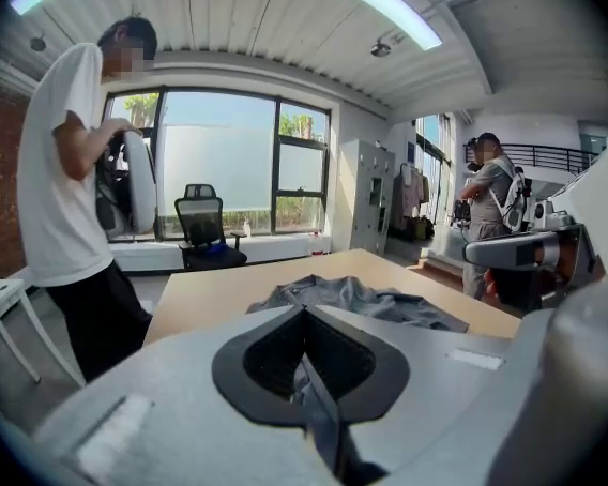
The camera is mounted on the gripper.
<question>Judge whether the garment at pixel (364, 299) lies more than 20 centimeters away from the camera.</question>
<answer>yep</answer>
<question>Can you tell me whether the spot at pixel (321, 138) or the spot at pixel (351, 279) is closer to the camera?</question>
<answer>the spot at pixel (351, 279)</answer>
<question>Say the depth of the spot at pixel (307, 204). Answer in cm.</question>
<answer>262 centimeters</answer>
